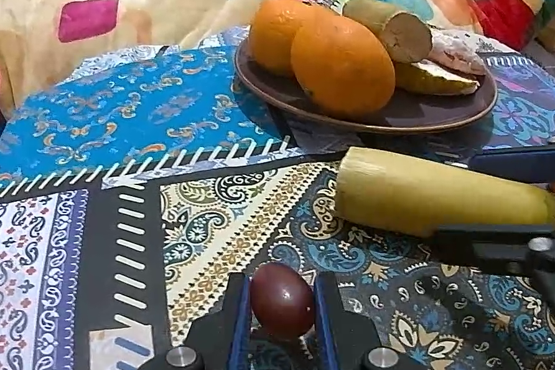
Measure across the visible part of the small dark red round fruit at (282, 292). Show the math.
Physical size: about 2.4 cm
Endpoints: (282, 263), (282, 339)
Size in the image = 339 - 263 = 76 px
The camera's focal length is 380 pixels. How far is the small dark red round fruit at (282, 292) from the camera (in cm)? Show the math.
Depth = focal length * physical size / size in the image = 380 * 2.4 / 76 = 12.0 cm
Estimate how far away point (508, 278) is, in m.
0.15
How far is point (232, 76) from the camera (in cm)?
27.5
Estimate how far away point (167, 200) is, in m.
0.18
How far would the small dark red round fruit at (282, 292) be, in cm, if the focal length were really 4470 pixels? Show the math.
Depth = focal length * physical size / size in the image = 4470 * 2.4 / 76 = 141.2 cm
